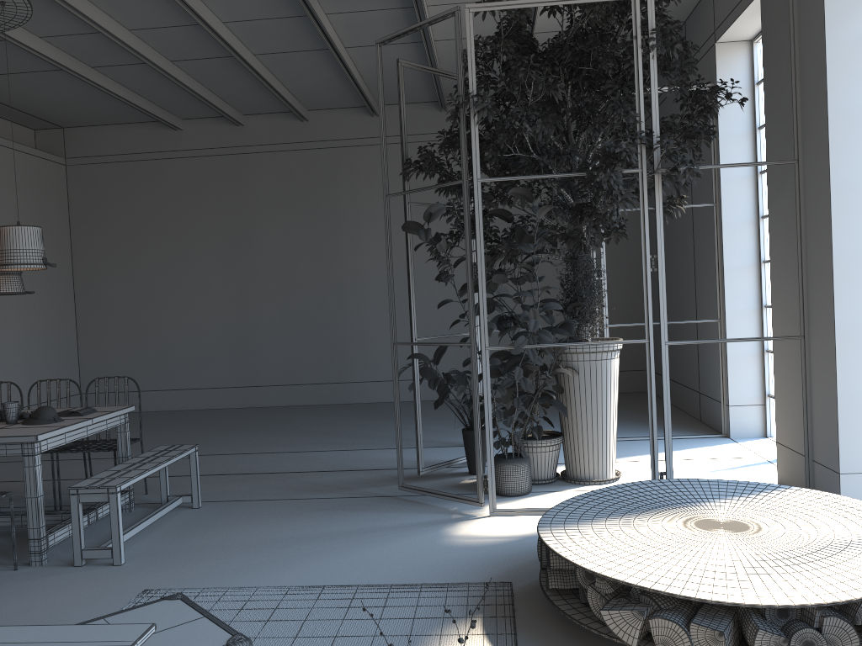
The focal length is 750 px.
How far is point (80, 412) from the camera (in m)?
5.24
